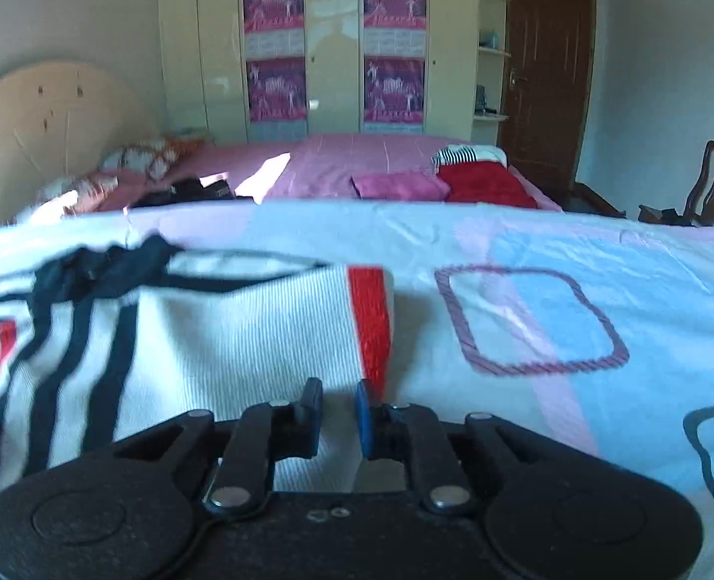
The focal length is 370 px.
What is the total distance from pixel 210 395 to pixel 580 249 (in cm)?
31.3

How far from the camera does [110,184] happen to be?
114.5 cm

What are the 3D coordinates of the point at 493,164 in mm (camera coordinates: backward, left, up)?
(-1172, -475, 438)

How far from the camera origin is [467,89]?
2.129m

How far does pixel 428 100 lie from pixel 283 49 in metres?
1.007

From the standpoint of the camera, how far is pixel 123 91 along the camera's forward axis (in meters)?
1.561

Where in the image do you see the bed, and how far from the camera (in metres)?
[575, 244], 0.295 metres

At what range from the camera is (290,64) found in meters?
2.059

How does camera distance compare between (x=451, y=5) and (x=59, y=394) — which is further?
(x=451, y=5)

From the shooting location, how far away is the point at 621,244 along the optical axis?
0.302 metres

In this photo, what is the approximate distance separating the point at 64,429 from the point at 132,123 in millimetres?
2220

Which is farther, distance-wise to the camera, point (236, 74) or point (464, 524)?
point (236, 74)

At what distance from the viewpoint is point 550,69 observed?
2.341 metres

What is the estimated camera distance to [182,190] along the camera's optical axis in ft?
2.840

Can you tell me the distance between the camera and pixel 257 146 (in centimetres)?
183.5

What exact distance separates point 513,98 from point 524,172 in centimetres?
65.6

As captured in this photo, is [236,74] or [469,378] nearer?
[469,378]

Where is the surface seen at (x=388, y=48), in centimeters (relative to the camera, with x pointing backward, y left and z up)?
(-199.1, -21.2, 153.8)
